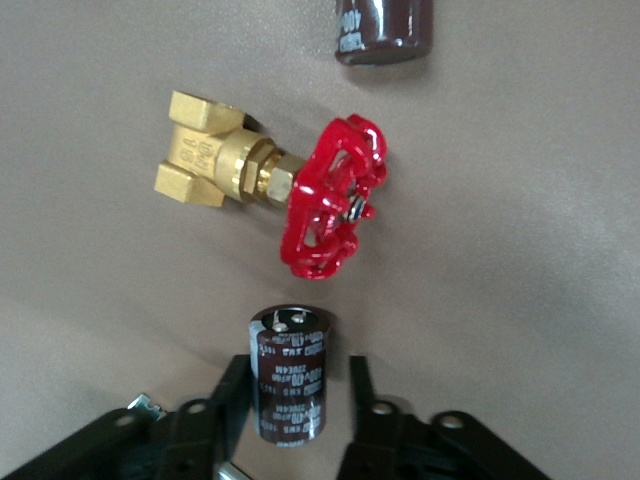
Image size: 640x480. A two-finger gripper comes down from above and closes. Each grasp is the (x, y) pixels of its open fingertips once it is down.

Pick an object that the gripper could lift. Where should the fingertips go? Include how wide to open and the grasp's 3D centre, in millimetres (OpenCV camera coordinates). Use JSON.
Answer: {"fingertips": [[274, 169], [402, 220]], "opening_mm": 45, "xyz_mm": [5, -16, 127]}

